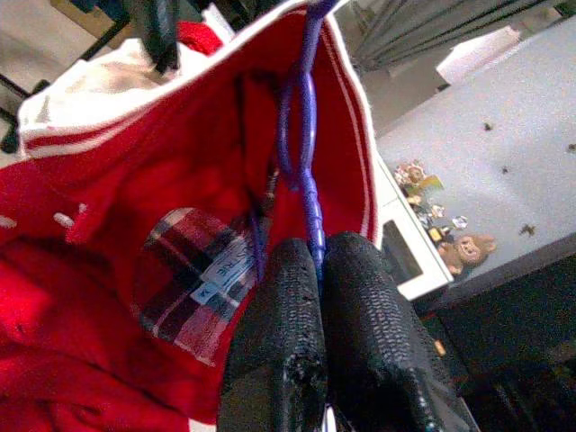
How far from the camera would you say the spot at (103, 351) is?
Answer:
approx. 20.2 centimeters
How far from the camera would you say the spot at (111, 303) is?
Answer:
approx. 21.7 centimeters
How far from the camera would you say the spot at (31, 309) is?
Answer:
approx. 18.8 centimeters
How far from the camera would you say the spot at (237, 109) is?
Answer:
approx. 16.2 centimeters
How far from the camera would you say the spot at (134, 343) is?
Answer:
approx. 21.4 centimeters
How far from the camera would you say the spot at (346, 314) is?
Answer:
approx. 6.6 centimeters
